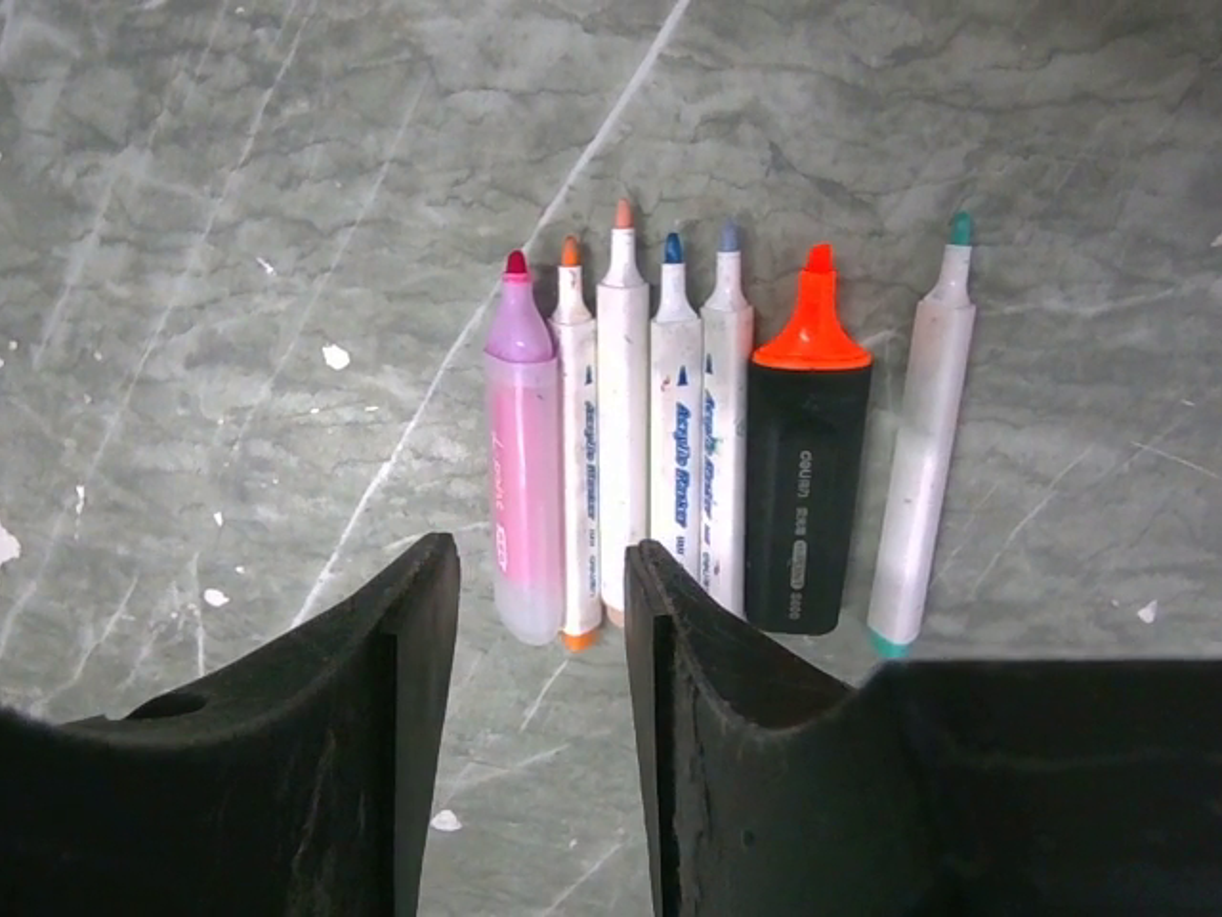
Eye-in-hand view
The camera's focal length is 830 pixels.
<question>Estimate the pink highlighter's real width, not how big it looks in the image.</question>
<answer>1.7cm</answer>
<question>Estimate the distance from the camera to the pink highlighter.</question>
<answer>19.8cm</answer>
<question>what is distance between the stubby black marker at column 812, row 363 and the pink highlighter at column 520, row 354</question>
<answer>6.8cm</answer>
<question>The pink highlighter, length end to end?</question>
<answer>10.3cm</answer>
